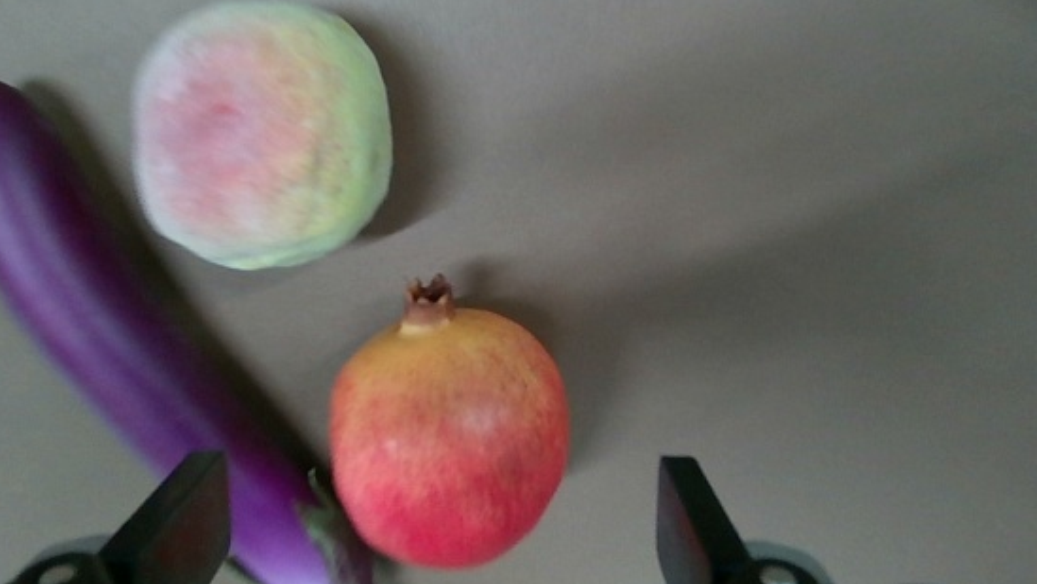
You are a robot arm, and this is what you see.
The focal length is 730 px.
Considering only the image's vertical axis, the way the eggplant lies from the pomegranate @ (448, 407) is up.
In the photo, the eggplant appears, relative to the pomegranate, more to the left.
